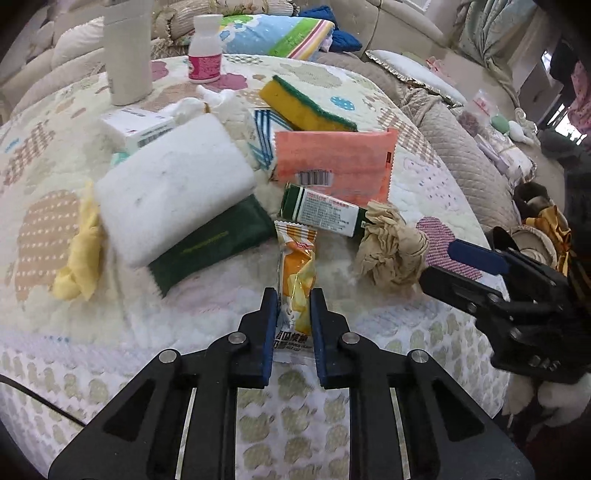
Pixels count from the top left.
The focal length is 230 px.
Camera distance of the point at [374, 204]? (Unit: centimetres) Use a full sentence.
From the viewpoint of this photo, the point at [374, 204] is 15.6 cm away.

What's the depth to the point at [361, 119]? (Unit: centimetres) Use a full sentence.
The picture puts the point at [361, 119] at a depth of 28.7 cm.

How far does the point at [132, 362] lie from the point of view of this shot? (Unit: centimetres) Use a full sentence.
The camera is separated from the point at [132, 362] by 9.7 cm.

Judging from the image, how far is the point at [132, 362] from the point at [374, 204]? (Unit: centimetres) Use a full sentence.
The point at [132, 362] and the point at [374, 204] sit about 19.3 cm from each other.

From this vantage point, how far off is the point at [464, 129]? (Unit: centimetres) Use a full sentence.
The point at [464, 129] has a depth from the camera of 81.2 cm.

